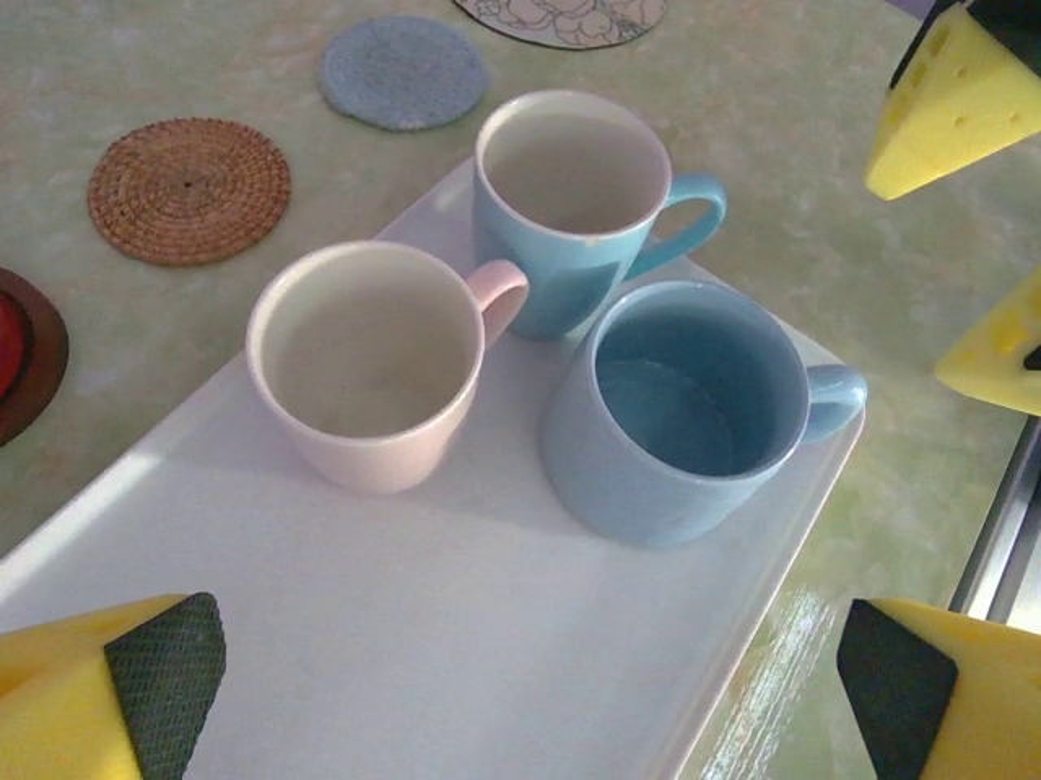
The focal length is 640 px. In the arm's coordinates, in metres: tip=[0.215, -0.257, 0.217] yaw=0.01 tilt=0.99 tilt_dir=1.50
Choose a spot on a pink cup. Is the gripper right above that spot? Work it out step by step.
Pink cup: at (366, 361)
Spot straight below the gripper: (474, 671)
Error right in the image: about -0.058 m
Error up in the image: about 0.130 m
Image right, in the arm's axes = (cos(yaw), sin(yaw)) = (cos(0.01), sin(0.01)) = (1.000, 0.010)
Image up, in the arm's axes = (-sin(yaw), cos(yaw)) = (-0.010, 1.000)
Move = error right * image right + error up * image up = -0.058 * (1.000, 0.010) + 0.130 * (-0.010, 1.000) = (-0.059, 0.129) m
New position = tip + move = (0.215, -0.257) + (-0.059, 0.129) = (0.156, -0.128) m
Length of the move = sqrt((-0.059)^2 + 0.129^2) = 0.142 m
Lined up (within 0.02 m)? 0.142 >= 0.02, so no
